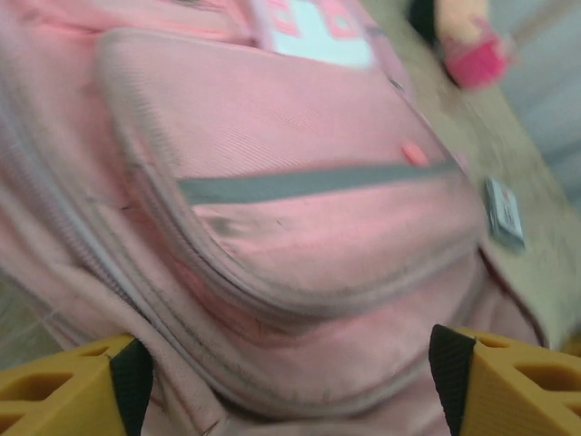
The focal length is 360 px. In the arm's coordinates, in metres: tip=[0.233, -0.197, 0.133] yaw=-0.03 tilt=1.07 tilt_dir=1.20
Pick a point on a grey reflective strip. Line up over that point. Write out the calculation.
Grey reflective strip: pixel (309, 182)
Going straight down, the gripper lands at: (250, 355)
Gap right in the image ≈ 0.020 m
Gap up in the image ≈ 0.069 m
Image right, in the arm's axes = (cos(yaw), sin(yaw)) = (cos(-0.03), sin(-0.03)) = (1.000, -0.030)
Image up, in the arm's axes = (-sin(yaw), cos(yaw)) = (0.030, 1.000)
Move = gap right * image right + gap up * image up = 0.020 * (1.000, -0.030) + 0.069 * (0.030, 1.000) = (0.022, 0.068) m
Goal = tip + move = (0.233, -0.197) + (0.022, 0.068) = (0.255, -0.129) m
Distance to move = sqrt(0.022^2 + 0.068^2) = 0.071 m
Lined up already (within 0.02 m)? 0.071 >= 0.02, so no
